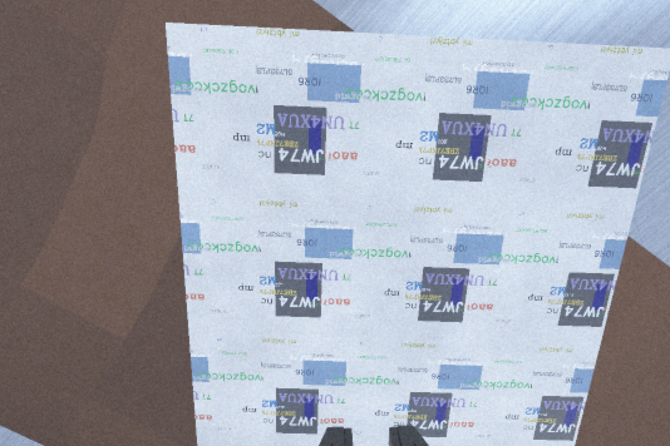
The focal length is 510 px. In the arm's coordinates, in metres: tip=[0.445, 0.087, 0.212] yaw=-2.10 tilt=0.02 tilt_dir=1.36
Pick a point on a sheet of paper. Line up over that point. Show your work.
Sheet of paper: at (399, 262)
Where the gripper would land: (355, 260)
Offset right in the image ≈ 0.022 m
Offset up in the image ≈ -0.001 m
Image right, in the arm's axes = (cos(yaw), sin(yaw)) = (cos(-2.10), sin(-2.10)) = (-0.505, -0.863)
Image up, in the arm's axes = (-sin(yaw), cos(yaw)) = (0.863, -0.505)
Move = offset right × image right + offset up × image up = 0.022 × (-0.505, -0.863) + (-0.001) × (0.863, -0.505) = (-0.012, -0.018) m
Target = tip + move = (0.445, 0.087) + (-0.012, -0.018) = (0.433, 0.069) m
Distance to move = √((-0.012)² + (-0.018)²) = 0.022 m
Lined up before the move (within 0.02 m)? 0.022 ≥ 0.02, so no
